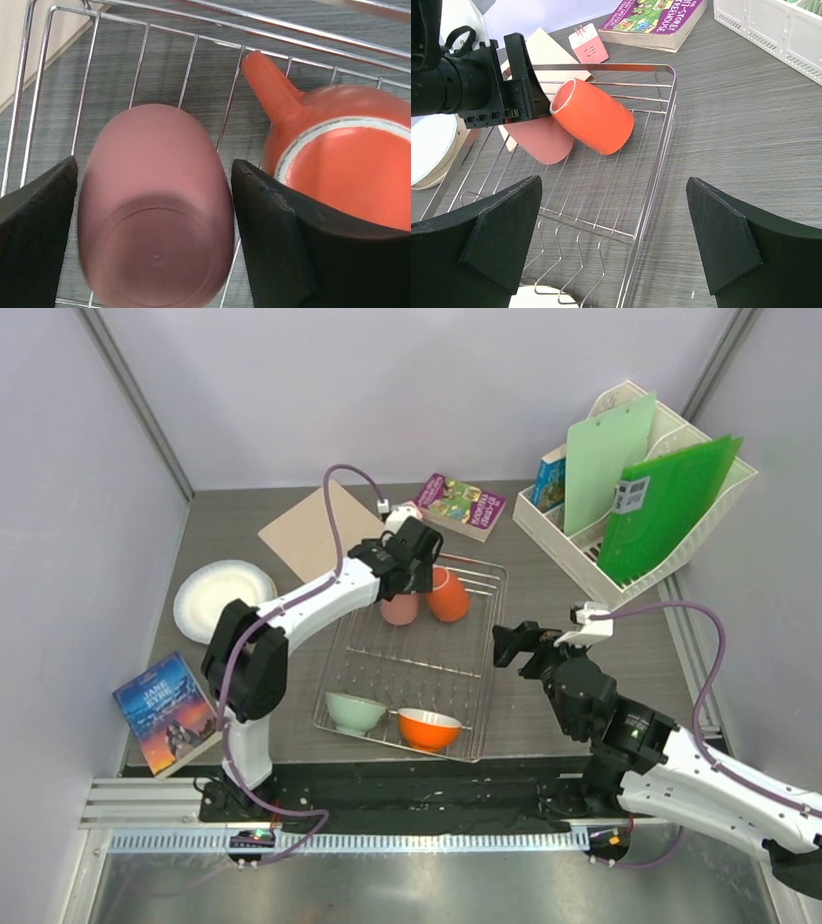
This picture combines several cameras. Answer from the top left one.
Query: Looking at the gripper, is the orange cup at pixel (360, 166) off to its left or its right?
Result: right
